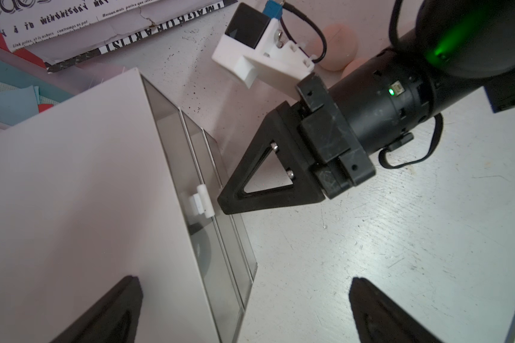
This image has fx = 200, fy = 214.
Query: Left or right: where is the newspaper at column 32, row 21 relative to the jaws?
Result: Left
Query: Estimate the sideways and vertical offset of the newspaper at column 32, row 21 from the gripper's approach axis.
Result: Left by 227 millimeters, then up by 127 millimeters
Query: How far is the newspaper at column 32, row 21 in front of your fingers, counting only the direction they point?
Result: 186 millimeters
